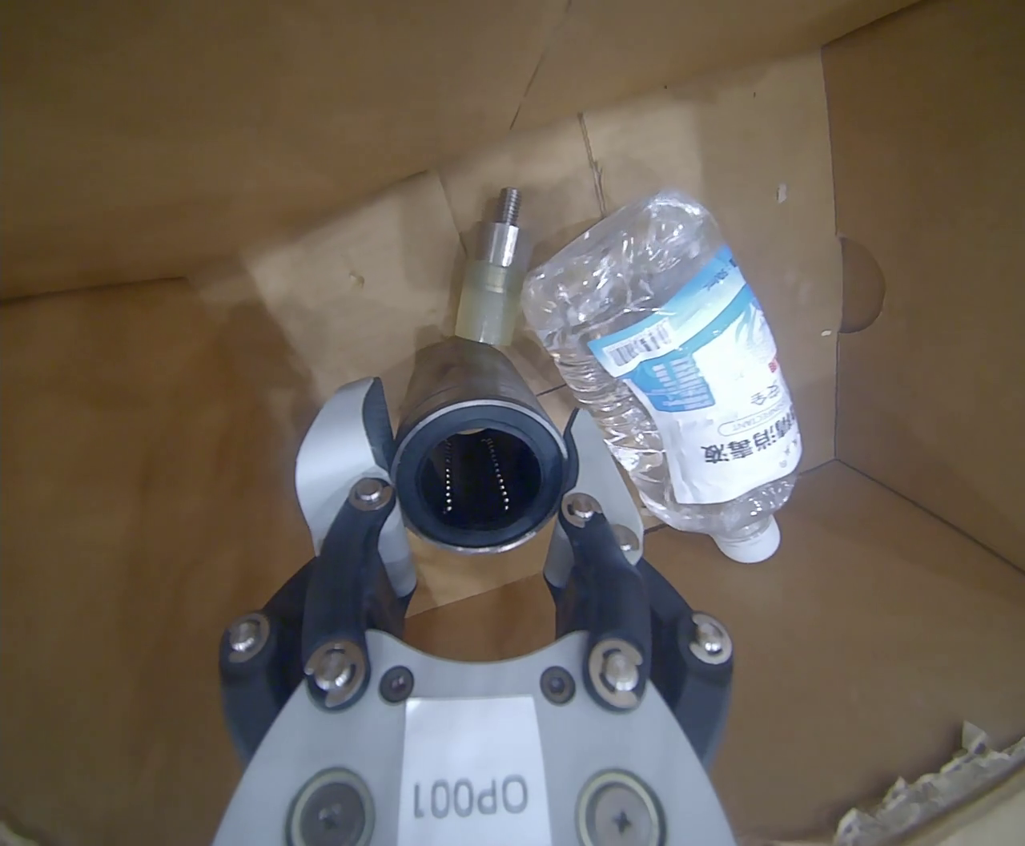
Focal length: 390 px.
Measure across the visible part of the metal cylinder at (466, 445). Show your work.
Physical size ≈ 4.5 cm
Edges: (397, 433), (565, 462)
Size in the image = sqrt((565 - 397)^2 + (462 - 433)^2) = 170 px
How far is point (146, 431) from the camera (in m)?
0.111
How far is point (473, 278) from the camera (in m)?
0.152
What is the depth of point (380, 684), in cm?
6.2
